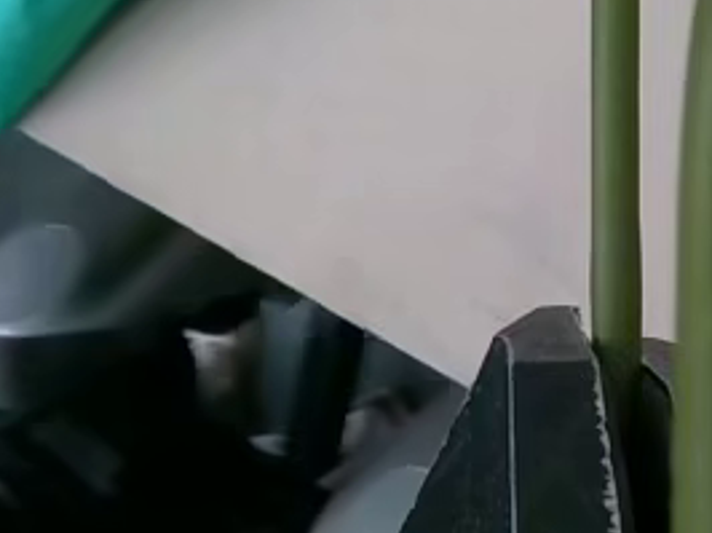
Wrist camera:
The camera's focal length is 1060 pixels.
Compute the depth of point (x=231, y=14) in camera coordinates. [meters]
0.183 meters
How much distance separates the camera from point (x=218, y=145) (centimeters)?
18.8 centimeters
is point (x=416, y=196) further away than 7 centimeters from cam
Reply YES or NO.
YES
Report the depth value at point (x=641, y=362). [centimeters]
8.4 centimeters
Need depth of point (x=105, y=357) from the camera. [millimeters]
424 millimeters
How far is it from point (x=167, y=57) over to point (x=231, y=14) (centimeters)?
1.8 centimeters
